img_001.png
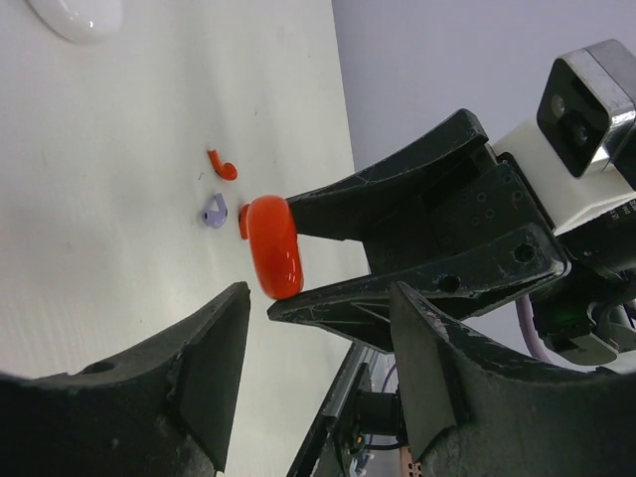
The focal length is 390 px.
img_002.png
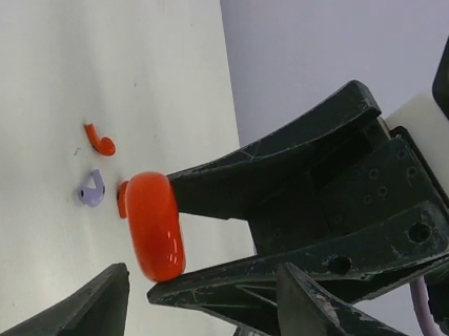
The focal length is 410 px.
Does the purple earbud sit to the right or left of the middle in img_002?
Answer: Left.
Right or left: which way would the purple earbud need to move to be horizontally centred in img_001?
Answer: Right.
